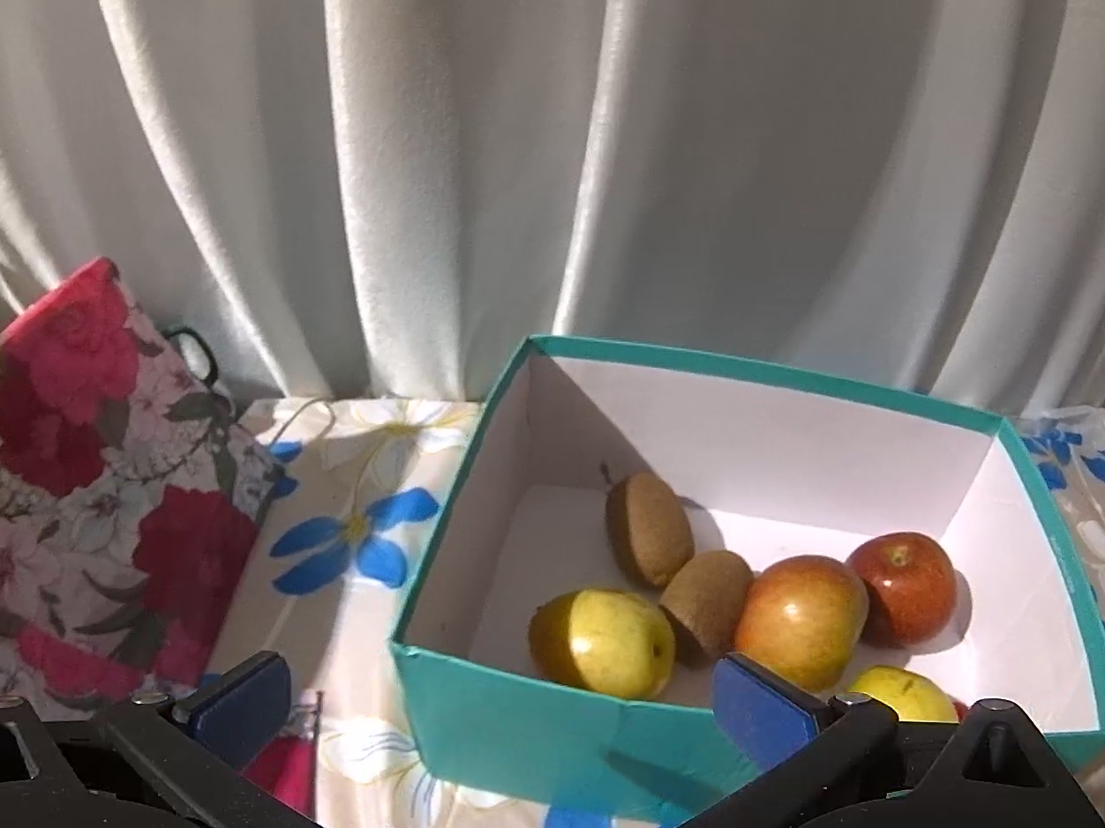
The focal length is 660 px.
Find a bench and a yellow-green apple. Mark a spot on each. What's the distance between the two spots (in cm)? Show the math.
Bench: at (342, 532), depth ~ 39.6 cm
Yellow-green apple: at (608, 645), depth ~ 26.8 cm
Gap across the image ~ 14.7 cm
Depth gap = 39.6 - 26.8 = 12.8 cm
Total distance = sqrt(gap across the image**2 + depth gap**2) = sqrt(14.7**2 + 12.8**2) = 19.5 cm
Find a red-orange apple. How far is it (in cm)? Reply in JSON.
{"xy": [802, 618], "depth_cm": 26.3}
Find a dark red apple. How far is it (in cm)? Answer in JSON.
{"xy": [904, 587], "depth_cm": 28.9}
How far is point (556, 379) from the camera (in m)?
0.366
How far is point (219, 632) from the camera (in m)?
0.344
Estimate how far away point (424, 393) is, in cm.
48.7
